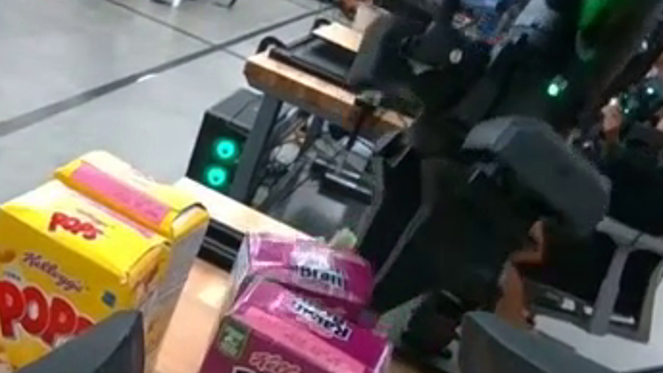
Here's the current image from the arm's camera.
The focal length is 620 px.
Between the spot at (439, 327) and the spot at (49, 160), which is nearer the lens? Format: JSON
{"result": "spot at (439, 327)"}
Answer this for the image: the spot at (567, 14) closer to the camera than the spot at (308, 70)? Format: JSON
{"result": true}
how far away is the spot at (439, 327) from the spot at (49, 160)
Use centimetres. Format: JSON
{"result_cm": 217.9}
